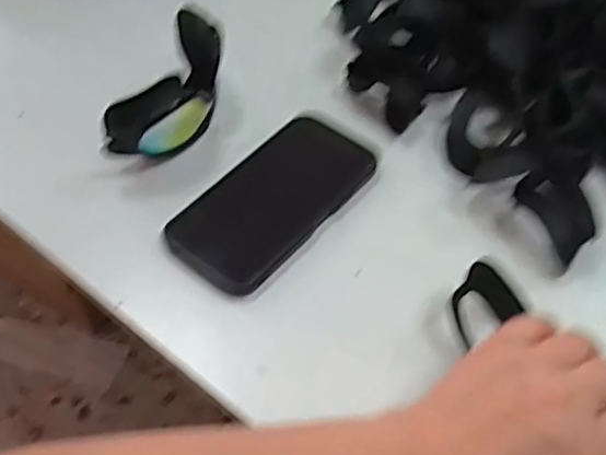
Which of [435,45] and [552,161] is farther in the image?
[435,45]

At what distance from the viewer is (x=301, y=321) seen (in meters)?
0.41

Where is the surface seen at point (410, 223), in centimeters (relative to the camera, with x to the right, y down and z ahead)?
(7.8, -0.1, 45.6)

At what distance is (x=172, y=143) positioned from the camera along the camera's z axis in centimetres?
48.1

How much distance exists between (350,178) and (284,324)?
5.03 inches

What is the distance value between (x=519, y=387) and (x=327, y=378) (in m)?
0.13

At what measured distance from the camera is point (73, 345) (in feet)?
4.12

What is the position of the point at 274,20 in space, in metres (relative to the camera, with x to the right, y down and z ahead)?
(-0.037, -0.258, 0.832)

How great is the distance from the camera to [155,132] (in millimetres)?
456

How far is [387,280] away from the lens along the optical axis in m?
0.43

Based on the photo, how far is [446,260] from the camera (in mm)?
441

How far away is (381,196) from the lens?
0.47 metres

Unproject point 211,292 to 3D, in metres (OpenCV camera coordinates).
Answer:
(-0.061, 0.044, 0.413)

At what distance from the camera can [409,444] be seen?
28.7 centimetres

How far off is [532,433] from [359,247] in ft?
0.62

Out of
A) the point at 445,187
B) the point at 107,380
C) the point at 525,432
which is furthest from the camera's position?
the point at 107,380

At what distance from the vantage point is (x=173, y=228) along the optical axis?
1.434ft

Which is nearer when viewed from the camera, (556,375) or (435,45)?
(556,375)

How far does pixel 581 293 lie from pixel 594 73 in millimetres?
178

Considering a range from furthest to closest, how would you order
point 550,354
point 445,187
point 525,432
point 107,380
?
point 107,380, point 445,187, point 550,354, point 525,432

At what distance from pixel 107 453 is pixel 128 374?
0.96m

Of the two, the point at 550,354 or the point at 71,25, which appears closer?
the point at 550,354

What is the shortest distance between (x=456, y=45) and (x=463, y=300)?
0.25 m
